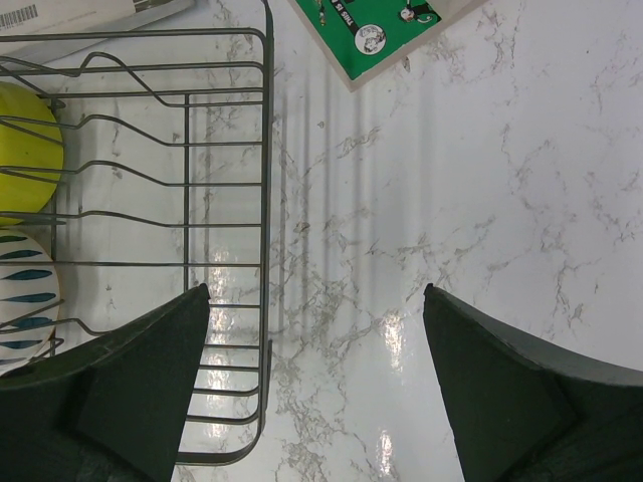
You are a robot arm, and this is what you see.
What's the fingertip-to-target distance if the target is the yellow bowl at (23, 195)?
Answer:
roughly 25.2 centimeters
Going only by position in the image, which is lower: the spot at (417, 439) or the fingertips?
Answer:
the spot at (417, 439)
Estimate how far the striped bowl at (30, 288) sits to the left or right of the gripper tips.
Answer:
19.9 centimeters left
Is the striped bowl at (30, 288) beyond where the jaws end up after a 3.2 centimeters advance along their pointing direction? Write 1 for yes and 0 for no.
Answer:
1
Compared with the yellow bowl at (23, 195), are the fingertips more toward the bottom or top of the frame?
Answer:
bottom
